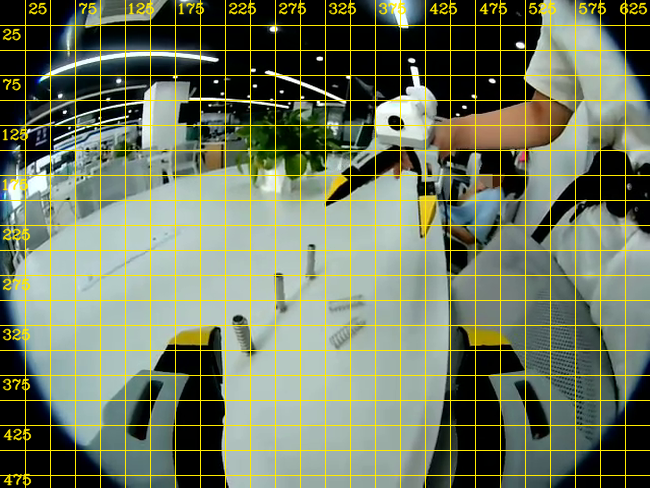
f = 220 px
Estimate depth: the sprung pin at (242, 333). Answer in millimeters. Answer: 185
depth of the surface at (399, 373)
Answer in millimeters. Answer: 199
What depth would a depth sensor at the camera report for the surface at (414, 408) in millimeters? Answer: 158
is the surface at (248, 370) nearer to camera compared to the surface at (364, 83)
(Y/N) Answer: Y.
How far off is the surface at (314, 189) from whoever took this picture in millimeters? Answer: 807
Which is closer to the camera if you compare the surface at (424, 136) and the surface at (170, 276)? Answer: surface at (424, 136)
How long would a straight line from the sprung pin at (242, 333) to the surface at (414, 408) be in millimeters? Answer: 193
